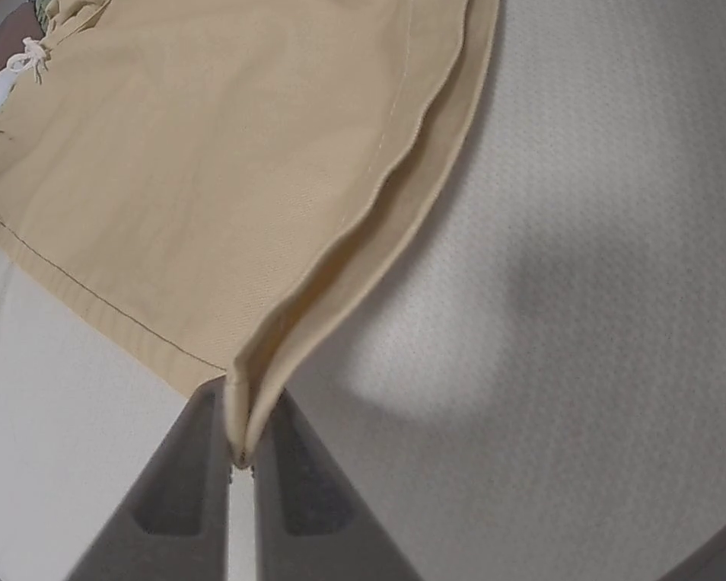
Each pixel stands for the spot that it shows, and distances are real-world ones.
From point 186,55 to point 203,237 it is 9 centimeters.
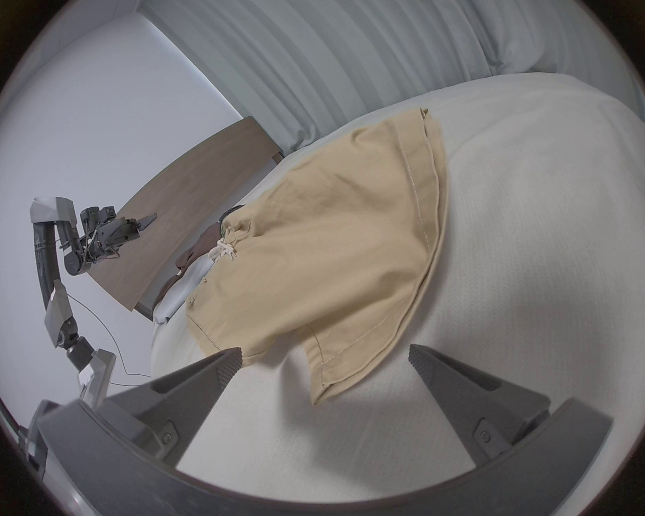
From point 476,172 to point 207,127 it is 154 centimeters.
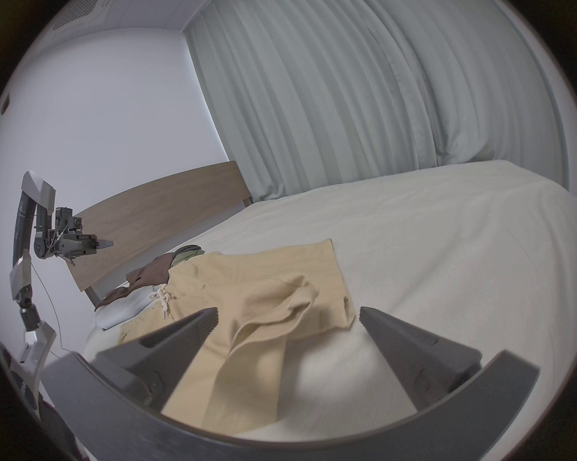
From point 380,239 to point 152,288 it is 62 centimeters.
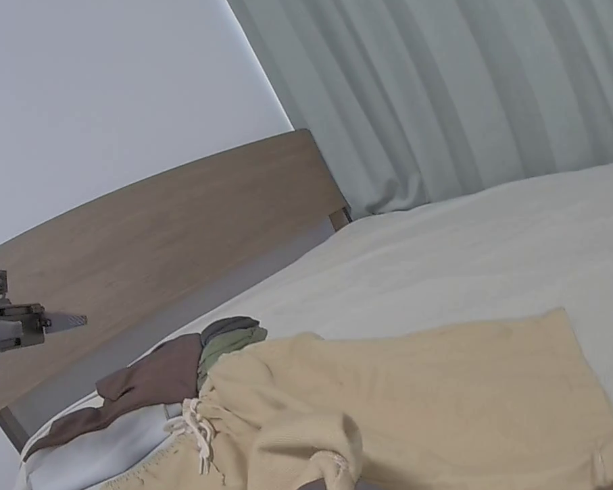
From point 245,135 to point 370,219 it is 61 centimeters.
